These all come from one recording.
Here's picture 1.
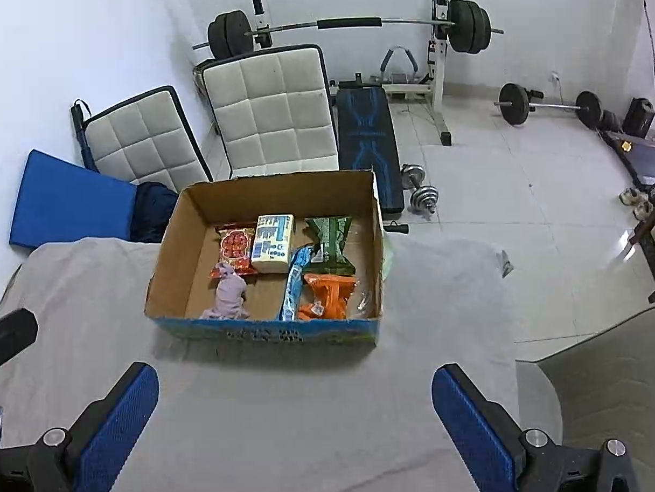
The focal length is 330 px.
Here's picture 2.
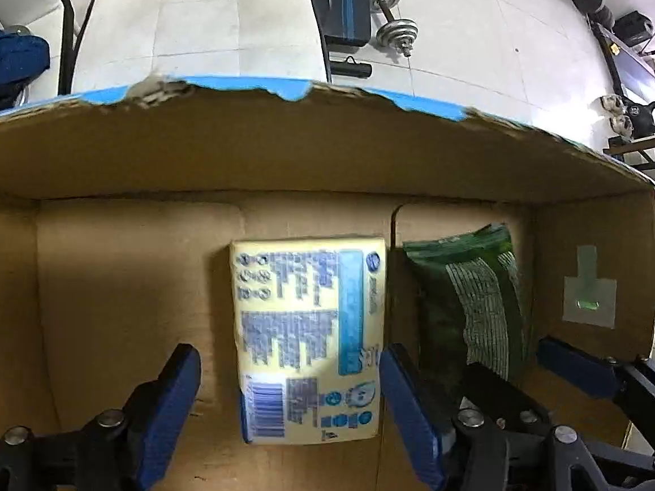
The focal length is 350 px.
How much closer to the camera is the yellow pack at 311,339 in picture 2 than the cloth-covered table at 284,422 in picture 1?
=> 0.290 m
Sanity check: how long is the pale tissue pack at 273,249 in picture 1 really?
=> About 0.099 m
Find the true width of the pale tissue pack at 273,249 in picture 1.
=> About 0.061 m
